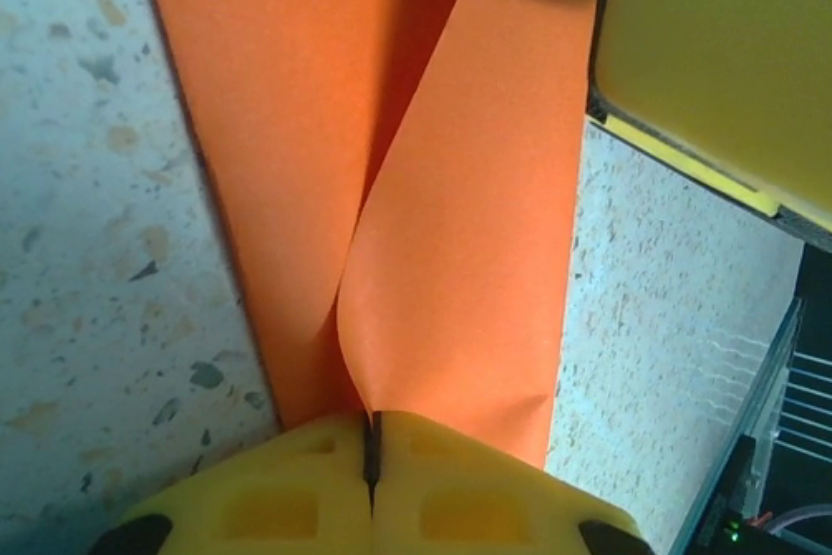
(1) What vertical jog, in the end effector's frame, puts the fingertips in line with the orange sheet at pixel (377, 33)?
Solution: up 5.6 centimeters
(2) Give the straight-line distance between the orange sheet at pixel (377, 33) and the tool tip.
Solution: 5.8 centimeters
